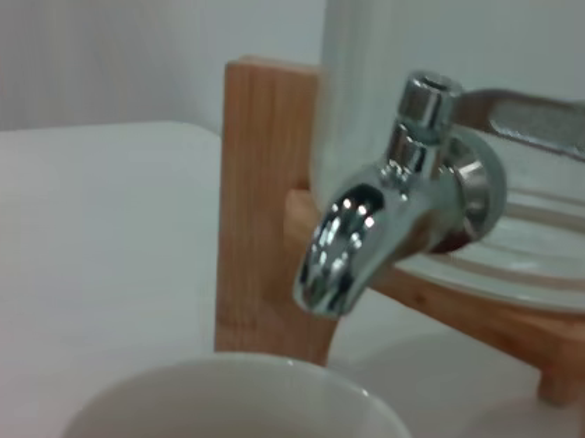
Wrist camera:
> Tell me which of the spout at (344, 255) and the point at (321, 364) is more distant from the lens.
The point at (321, 364)
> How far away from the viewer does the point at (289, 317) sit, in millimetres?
Roughly 319 millimetres
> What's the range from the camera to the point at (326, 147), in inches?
Roughly 10.4 inches
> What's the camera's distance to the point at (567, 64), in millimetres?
Roughly 220 millimetres
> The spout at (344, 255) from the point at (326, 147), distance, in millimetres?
Roughly 78 millimetres
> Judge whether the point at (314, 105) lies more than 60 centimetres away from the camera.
No
